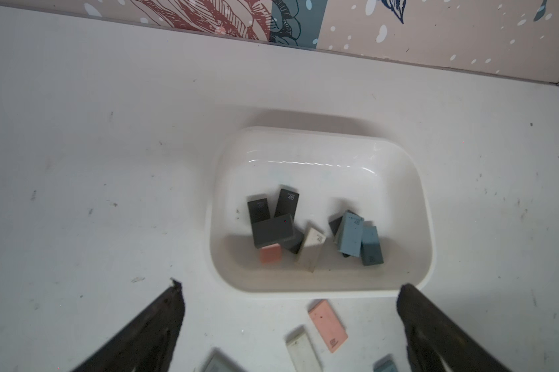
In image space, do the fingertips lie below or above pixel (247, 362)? Above
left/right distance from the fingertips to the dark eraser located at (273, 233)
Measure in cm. 1.5 cm to the left
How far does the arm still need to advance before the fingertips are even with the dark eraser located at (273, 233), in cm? 12.4 cm
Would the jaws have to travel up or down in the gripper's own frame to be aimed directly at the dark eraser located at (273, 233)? Down
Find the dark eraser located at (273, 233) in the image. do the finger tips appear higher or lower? Lower
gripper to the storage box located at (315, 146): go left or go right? Right
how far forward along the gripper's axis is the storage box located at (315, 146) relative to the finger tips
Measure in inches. 7.9 in
